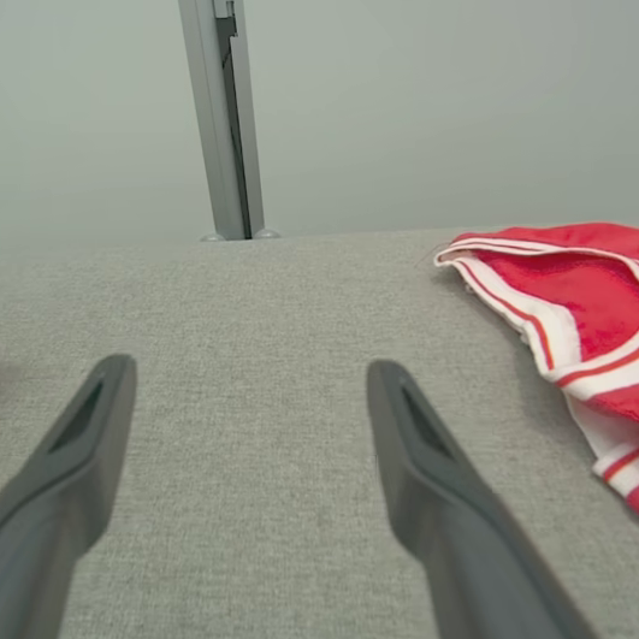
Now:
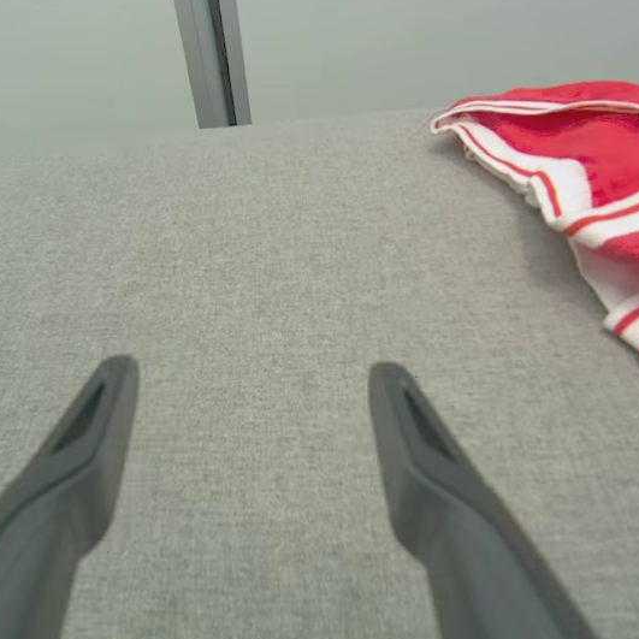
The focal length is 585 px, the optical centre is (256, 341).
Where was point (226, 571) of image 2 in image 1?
out of view
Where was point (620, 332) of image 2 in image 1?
[608, 479]
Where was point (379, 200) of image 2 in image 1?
[387, 331]
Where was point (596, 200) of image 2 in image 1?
[584, 350]
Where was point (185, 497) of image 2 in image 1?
[211, 630]
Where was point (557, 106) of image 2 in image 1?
[549, 248]
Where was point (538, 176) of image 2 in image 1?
[531, 321]
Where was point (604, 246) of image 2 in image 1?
[591, 400]
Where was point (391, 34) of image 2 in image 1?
[397, 149]
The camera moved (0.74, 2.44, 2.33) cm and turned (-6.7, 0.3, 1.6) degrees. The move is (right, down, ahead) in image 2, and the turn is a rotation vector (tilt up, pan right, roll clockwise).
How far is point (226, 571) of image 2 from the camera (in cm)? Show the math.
In image 1: out of view, so can't triangulate
Depth by eye: about 15.1 cm
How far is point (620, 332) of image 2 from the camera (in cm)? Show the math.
In image 1: (608, 479)
Lens distortion: small
With the camera's turn undone = (608, 479) rotated by (6.7, -0.3, -1.6) degrees = (600, 399)
Disparity in y = 399 - 332 = 67 px
Pixels from centre = 399 - 341 = 58 px
Depth = (focal length * move down - pixels from centre * move ahead) / disparity = (585 * 2.44 - 58 * 2.33) / 67 = (1427.4 - 135.14) / 67 = 1292.26 / 67 = 19.3 cm
